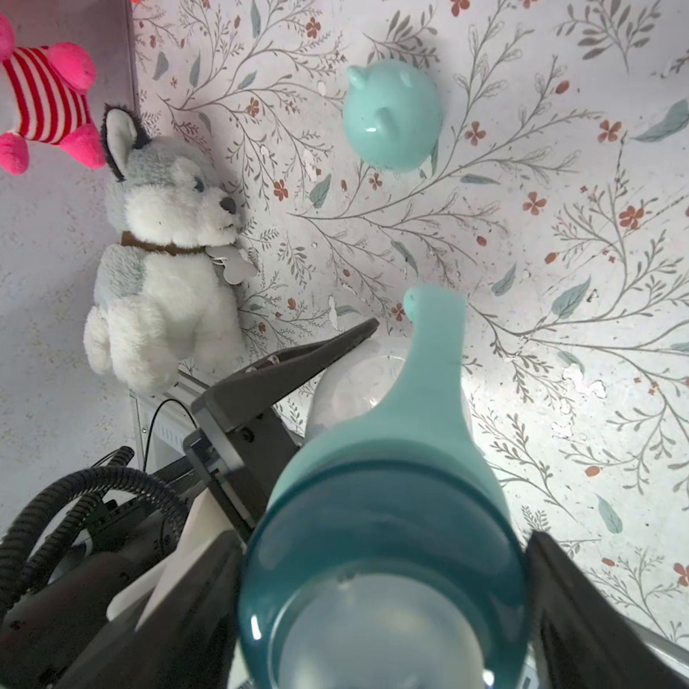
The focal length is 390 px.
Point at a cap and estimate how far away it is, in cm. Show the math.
Pixel: (392, 112)
Endpoints: (343, 109), (442, 121)
Size in the image = √((442 − 343)² + (121 − 109)²) = 100 px
Physical size ≈ 7.1 cm
Depth = focal length × physical size ÷ size in the image = 390 × 7.1 ÷ 100 = 27.7 cm
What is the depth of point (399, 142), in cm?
26.4
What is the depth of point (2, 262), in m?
0.467
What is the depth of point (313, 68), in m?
0.326
